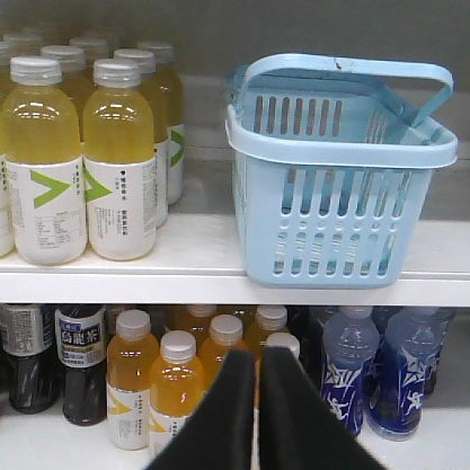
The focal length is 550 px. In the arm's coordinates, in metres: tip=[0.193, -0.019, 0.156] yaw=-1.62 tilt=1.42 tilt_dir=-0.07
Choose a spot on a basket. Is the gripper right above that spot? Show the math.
Basket: at (338, 157)
Spot straight below the gripper: below the picture
Error right in the picture ≈ 0.080 m
Error up in the picture ≈ 0.327 m
Picture right, in the arm's axes = (cos(yaw), sin(yaw)) = (cos(-1.62), sin(-1.62)) = (-0.049, -0.999)
Picture up, in the arm's axes = (-sin(yaw), cos(yaw)) = (0.999, -0.049)
Move = error right × picture right + error up × picture up = 0.080 × (-0.049, -0.999) + 0.327 × (0.999, -0.049) = (0.323, -0.096) m
Goal = tip + move = (0.193, -0.019) + (0.323, -0.096) = (0.516, -0.115) m
Distance to move = √(0.323² + (-0.096)²) = 0.337 m
Lined up (within 0.02 m)? 0.337 ≥ 0.02, so no
